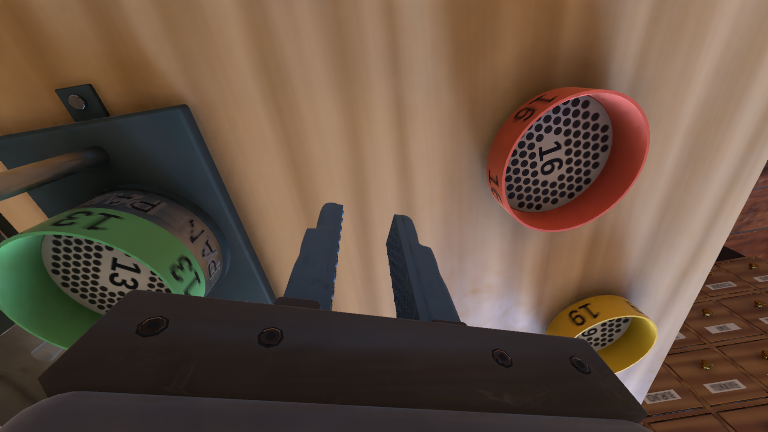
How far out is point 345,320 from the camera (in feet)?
0.204

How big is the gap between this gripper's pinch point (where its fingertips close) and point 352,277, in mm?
151

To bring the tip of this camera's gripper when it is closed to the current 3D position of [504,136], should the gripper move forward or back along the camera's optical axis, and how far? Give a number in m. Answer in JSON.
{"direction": "forward", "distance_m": 0.059}

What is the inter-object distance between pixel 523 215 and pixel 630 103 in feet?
0.347

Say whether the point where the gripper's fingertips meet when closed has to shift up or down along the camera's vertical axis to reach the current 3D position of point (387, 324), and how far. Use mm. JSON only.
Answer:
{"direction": "down", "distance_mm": 20}

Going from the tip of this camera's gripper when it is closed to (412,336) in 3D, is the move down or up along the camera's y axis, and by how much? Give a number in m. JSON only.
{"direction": "down", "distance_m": 0.022}

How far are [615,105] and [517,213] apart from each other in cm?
10.4

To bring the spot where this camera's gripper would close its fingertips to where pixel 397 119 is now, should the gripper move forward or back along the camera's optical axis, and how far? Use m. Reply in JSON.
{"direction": "forward", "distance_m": 0.066}

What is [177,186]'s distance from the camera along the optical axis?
217mm

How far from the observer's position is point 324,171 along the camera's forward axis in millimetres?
234

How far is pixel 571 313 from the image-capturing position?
0.316 meters

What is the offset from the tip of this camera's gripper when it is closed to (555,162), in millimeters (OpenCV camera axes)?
(156, -51, 84)

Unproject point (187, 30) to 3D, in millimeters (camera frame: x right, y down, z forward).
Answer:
(-130, -122, 183)

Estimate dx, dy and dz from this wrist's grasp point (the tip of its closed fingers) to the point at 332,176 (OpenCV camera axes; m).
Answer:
(-0.034, -0.039, 0.084)

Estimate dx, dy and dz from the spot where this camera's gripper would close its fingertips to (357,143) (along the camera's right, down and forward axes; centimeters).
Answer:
(-1.1, -6.4, 7.3)

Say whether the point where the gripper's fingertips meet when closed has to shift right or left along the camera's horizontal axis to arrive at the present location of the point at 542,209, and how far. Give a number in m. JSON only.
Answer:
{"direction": "right", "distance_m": 0.157}

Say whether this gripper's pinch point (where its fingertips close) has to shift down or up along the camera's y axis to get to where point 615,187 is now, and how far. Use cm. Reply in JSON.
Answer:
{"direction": "up", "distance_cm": 2.8}

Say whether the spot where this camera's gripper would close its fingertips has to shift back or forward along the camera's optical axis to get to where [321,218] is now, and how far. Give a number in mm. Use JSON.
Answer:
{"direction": "back", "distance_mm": 25}

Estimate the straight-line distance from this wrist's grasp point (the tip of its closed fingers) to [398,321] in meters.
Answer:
0.090

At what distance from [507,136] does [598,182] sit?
108 millimetres
